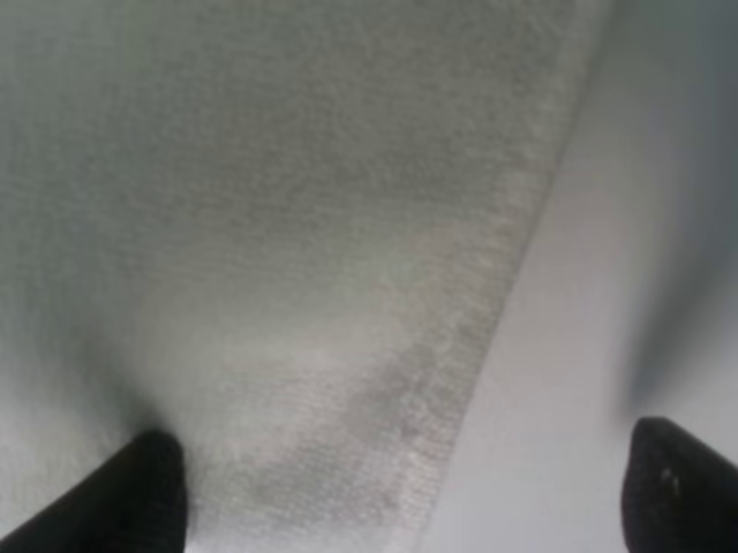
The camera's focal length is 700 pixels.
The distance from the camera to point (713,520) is 8.7 cm.
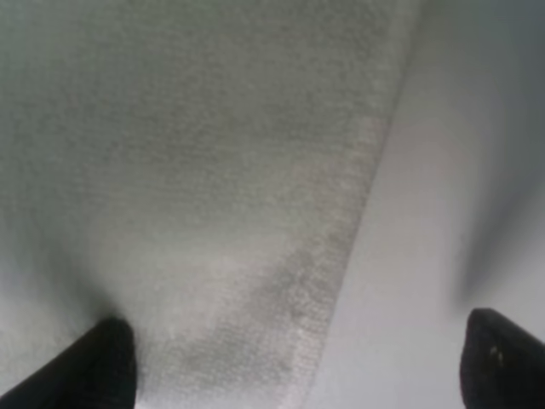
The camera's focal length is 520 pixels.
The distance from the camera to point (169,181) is 10.5 cm.
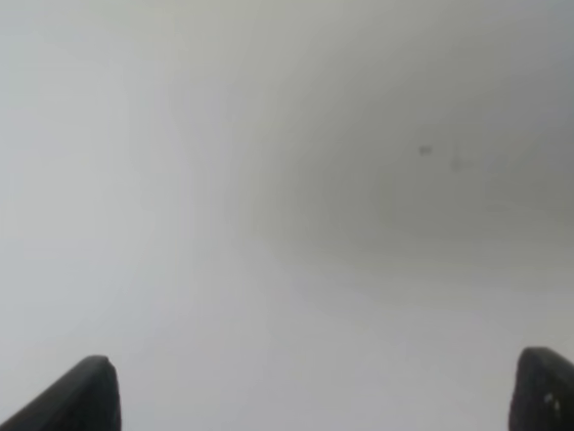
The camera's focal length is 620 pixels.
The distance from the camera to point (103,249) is 18.2 cm.
